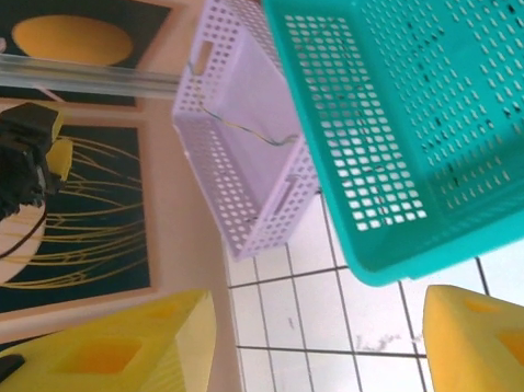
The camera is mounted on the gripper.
Is the strip of image to the left of the tile at (376, 309) narrower than the strip to its right?
No.

In a per-half count of items, which half's total, right or left, does the tile at (376, 309) add to?
Right.

Does the teal basket at (470, 62) come before or after the image centre in a right-to-left scan?
Before.

